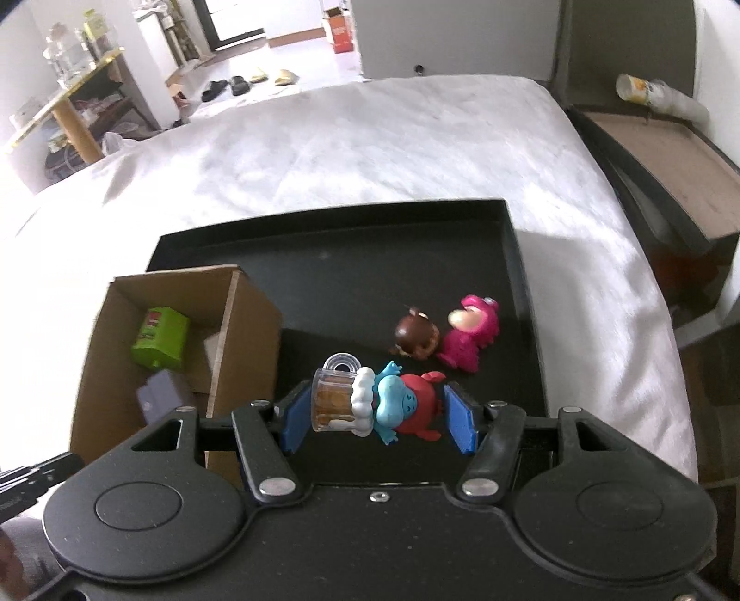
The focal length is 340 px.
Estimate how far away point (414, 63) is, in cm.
126.9
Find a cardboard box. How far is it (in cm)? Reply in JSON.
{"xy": [104, 416], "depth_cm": 22.2}
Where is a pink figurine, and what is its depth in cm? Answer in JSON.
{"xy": [474, 322], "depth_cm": 26.6}
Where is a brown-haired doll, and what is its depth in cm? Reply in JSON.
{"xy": [417, 336], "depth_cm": 26.3}
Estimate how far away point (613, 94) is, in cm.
51.3
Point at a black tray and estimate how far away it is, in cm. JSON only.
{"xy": [342, 272], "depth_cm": 33.9}
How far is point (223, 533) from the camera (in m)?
0.042
